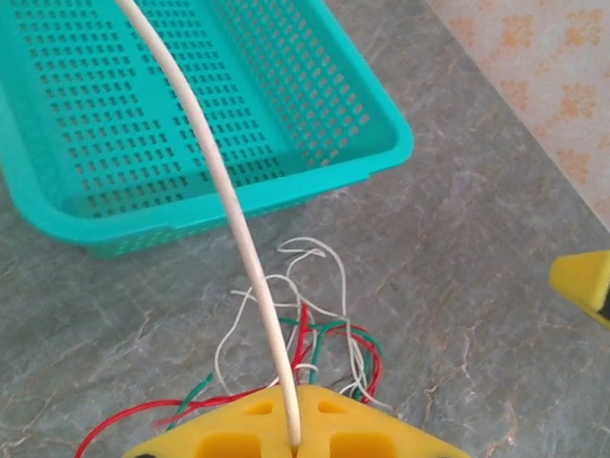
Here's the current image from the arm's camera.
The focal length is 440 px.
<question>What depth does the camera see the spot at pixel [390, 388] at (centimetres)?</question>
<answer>34.2 centimetres</answer>
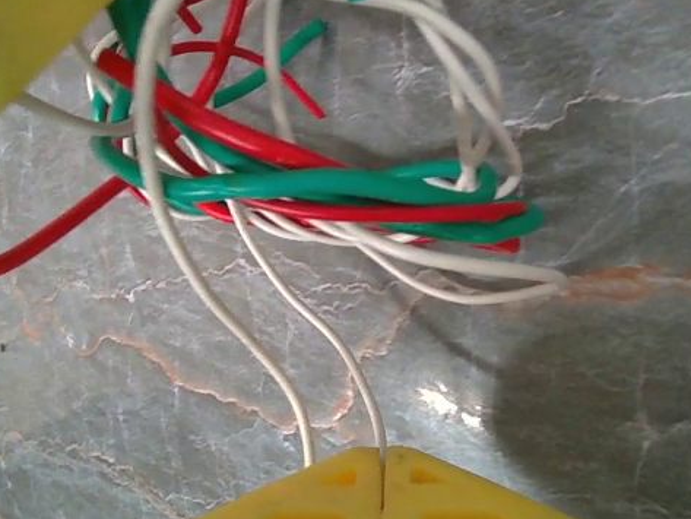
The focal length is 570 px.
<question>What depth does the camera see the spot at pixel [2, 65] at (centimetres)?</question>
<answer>4.6 centimetres</answer>
